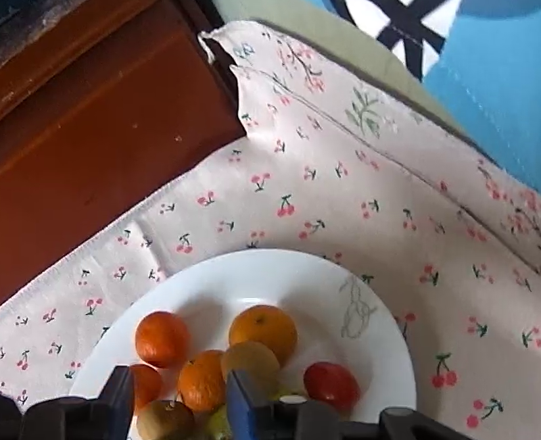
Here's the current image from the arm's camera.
(1) What distance separates point (123,325) from the camera?
[1] 630 millimeters [2] 296 millimeters [3] 432 millimeters
Solution: 2
(2) Check which of point (43,81) and point (158,212) is farther from the camera.
[1] point (43,81) [2] point (158,212)
Solution: 2
(3) Depth of point (329,361) from the viewer?
[1] 234 millimeters [2] 162 millimeters [3] 337 millimeters
Solution: 1
(4) Can you see whether point (413,251) or point (289,424) is farther from the camera?
[1] point (289,424) [2] point (413,251)
Solution: 2
(5) How far off is point (261,55) from whoever took this picture?
[1] 146 millimeters [2] 71 millimeters [3] 299 millimeters
Solution: 3
(6) how far between point (413,251) and point (329,361)
[1] 41 millimeters [2] 78 millimeters
Solution: 2
